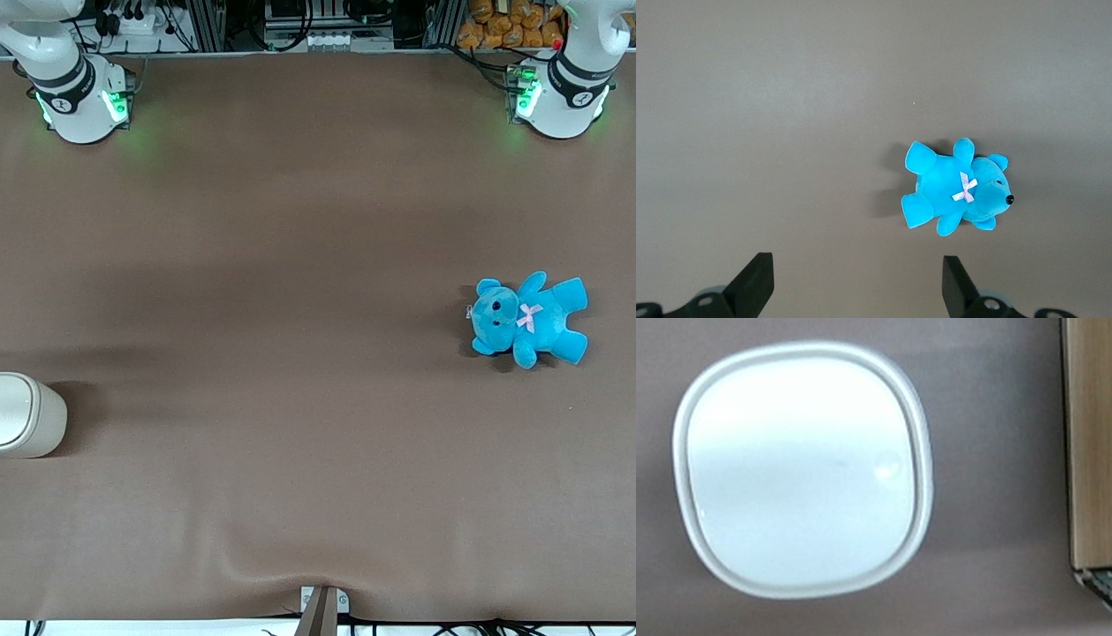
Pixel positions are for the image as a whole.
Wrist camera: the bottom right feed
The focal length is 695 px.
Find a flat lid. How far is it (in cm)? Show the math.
Location: (802, 471)
Opposite edges: (789, 344), (816, 598)
Span in the image = √((816 - 789)² + (598 - 344)²) = 255 px
Physical span ≈ 13.1 cm
Distance = focal length · physical span / span in the image = 695 · 13.1 / 255 = 35.7 cm
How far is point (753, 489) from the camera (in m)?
0.36
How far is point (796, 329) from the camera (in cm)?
47.4
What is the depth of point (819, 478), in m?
0.36
